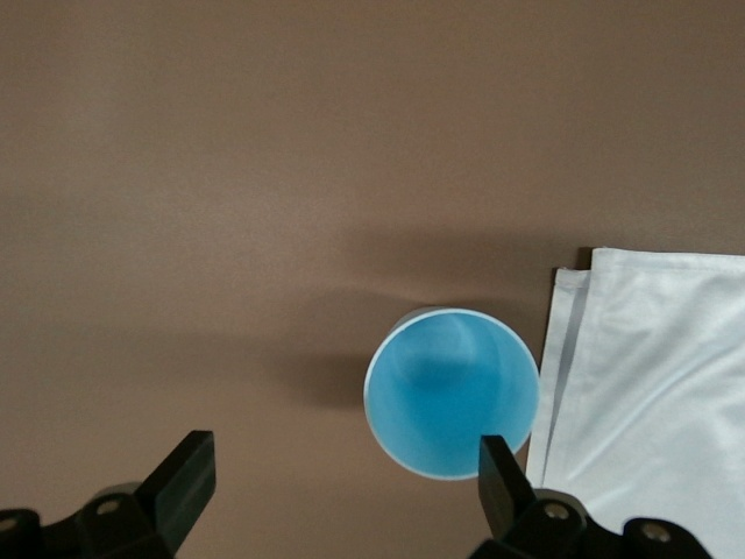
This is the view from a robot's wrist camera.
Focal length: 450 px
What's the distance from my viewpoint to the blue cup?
0.280 meters

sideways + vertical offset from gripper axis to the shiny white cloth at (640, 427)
0.175 meters to the right / 0.037 meters down

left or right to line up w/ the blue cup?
Right

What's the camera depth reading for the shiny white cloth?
0.278 meters

